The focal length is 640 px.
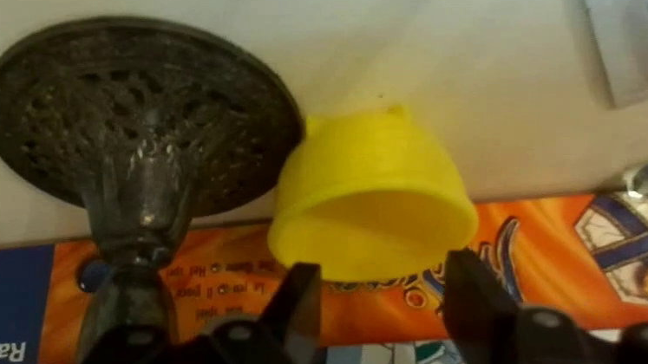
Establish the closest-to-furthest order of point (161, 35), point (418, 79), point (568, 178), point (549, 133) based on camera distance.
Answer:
point (161, 35) < point (418, 79) < point (549, 133) < point (568, 178)

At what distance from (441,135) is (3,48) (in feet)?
0.41

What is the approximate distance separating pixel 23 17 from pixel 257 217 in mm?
106

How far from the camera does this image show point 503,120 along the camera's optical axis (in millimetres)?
193

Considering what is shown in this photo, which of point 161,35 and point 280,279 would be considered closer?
point 161,35

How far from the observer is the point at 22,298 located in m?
0.22

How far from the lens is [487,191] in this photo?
225 millimetres

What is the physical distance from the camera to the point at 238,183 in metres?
0.20

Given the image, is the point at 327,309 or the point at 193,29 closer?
the point at 193,29

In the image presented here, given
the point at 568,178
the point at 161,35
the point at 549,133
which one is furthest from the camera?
the point at 568,178

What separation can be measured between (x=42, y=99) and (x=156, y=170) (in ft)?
0.12

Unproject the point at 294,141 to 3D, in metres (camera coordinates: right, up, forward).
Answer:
(-0.009, 0.012, 0.188)

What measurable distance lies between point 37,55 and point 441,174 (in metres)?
0.11

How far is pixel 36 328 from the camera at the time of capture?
8.57 inches

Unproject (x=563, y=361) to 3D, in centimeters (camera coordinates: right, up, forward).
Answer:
(4.2, -3.2, 11.4)

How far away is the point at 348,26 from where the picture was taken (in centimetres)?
15.7

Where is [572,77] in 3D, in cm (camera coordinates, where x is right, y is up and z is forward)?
(6.6, 2.8, 17.9)

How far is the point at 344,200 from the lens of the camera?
0.18 m

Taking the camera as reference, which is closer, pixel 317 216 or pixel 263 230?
pixel 317 216

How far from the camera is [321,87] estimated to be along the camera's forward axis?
0.17 meters

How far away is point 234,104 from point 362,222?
0.172 ft

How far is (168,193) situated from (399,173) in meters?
0.06

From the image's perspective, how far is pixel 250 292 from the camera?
215 millimetres
